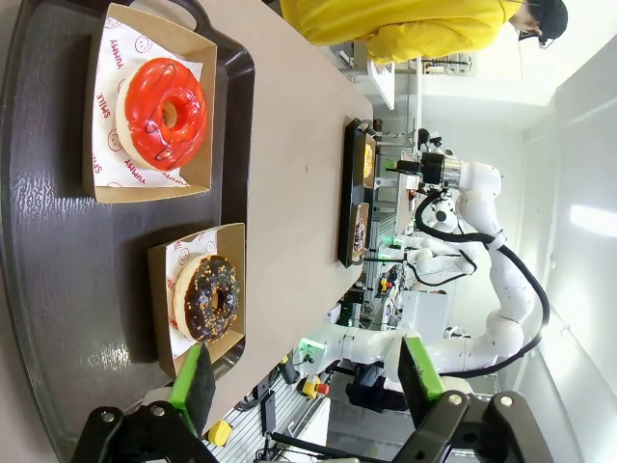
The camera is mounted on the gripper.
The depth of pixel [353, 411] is 366.7 cm.
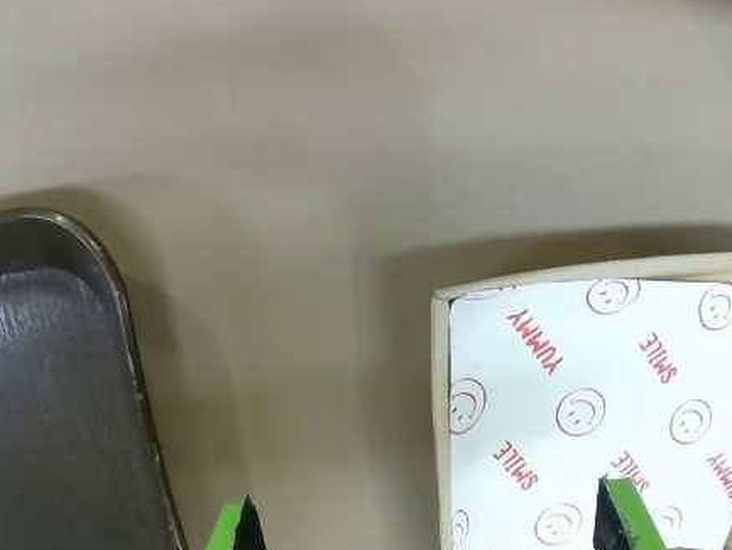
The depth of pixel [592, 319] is 18.3 cm.
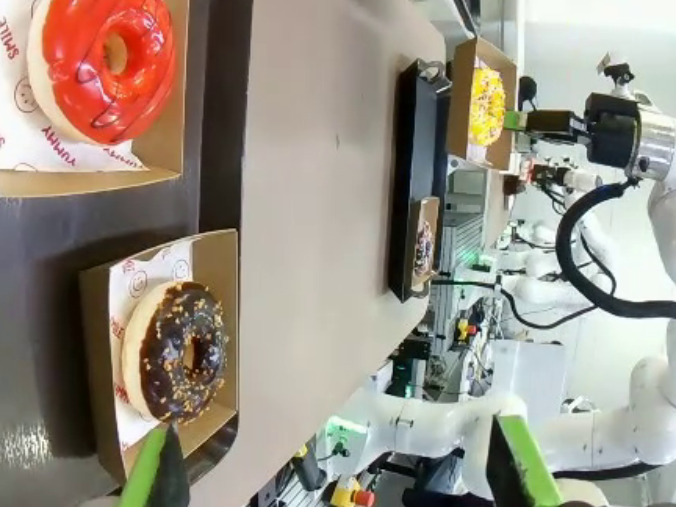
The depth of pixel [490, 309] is 289.5 cm.
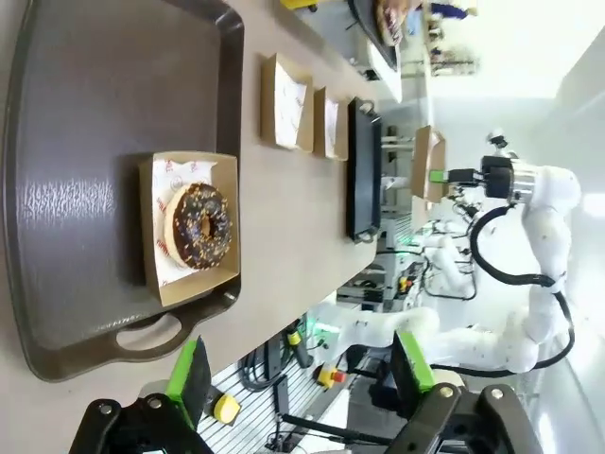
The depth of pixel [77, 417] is 23.6 cm.
